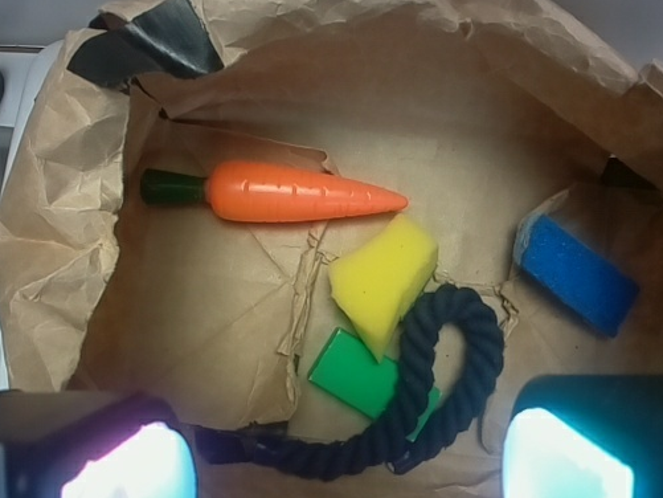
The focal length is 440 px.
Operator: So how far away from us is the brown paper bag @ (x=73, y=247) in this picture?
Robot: 5.0 in.
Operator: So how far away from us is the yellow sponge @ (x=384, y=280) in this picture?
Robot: 7.8 in.
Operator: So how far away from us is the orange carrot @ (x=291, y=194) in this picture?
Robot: 8.2 in.
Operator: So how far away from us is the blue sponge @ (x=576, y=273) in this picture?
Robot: 8.0 in.
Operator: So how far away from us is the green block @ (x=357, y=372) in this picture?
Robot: 8.4 in.
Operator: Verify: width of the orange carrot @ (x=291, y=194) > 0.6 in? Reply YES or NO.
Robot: YES.
